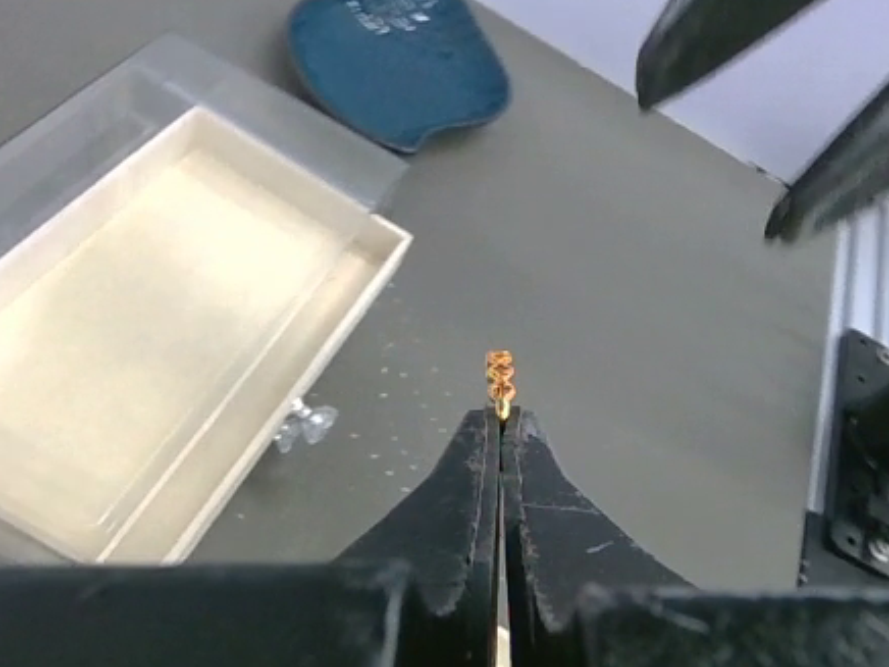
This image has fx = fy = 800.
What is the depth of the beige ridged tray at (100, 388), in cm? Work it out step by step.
Real size ≈ 13.7 cm
Edges: (13, 249), (270, 437)
Apparent size = √((270 - 13)² + (437 - 249)²) = 318 px
Depth = focal length · real size / apparent size = 800 · 13.7 / 318 = 34.5 cm
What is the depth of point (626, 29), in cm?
73.1
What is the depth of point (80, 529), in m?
0.302
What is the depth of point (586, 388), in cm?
49.8
